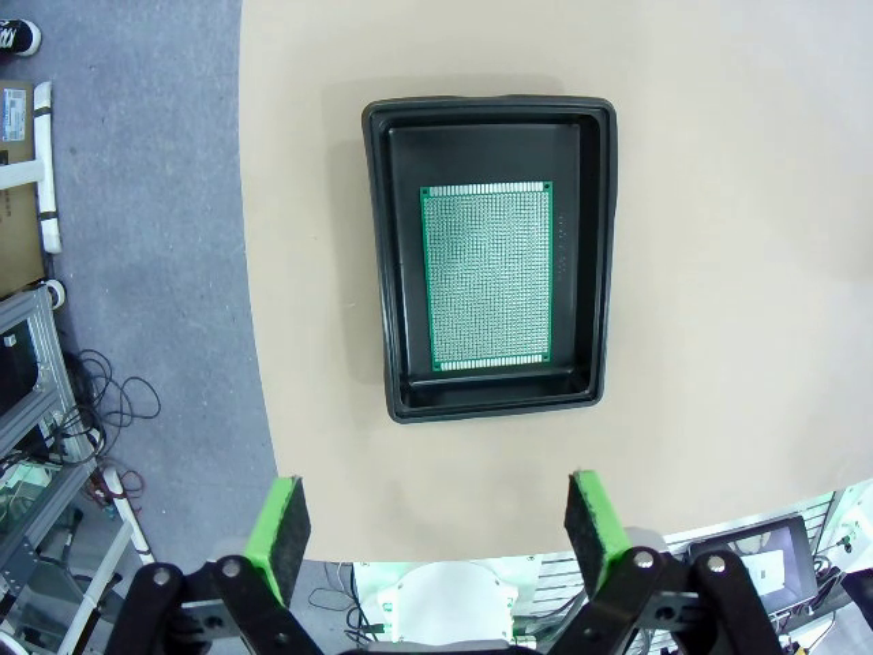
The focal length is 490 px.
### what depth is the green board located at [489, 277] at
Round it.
About 30 cm.

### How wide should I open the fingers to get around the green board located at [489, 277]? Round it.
About 8 cm.

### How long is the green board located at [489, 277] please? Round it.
About 12 cm.

